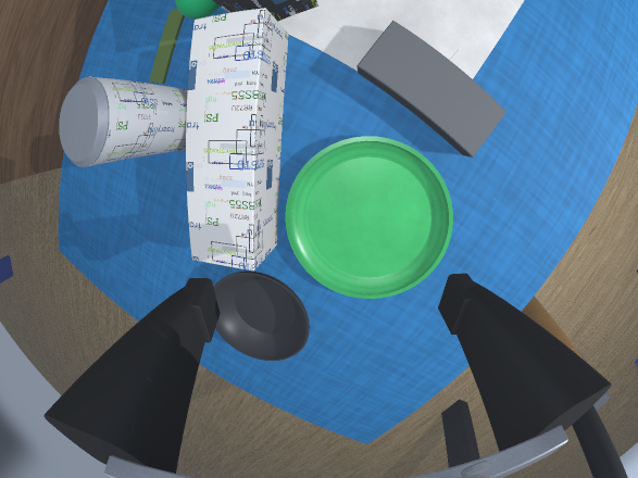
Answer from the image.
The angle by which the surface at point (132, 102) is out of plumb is 0 deg.
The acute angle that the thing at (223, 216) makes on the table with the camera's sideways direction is 86 deg.
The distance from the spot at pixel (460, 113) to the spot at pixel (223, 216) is 19 cm.
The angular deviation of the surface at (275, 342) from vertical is 45 deg.
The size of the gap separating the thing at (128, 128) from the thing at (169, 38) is 3 cm.
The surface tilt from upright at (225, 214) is 90 deg.
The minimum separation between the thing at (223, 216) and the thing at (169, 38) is 6 cm.
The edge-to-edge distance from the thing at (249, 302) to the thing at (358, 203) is 2 cm.
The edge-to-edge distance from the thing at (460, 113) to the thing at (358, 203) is 2 cm.
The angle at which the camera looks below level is 68 deg.
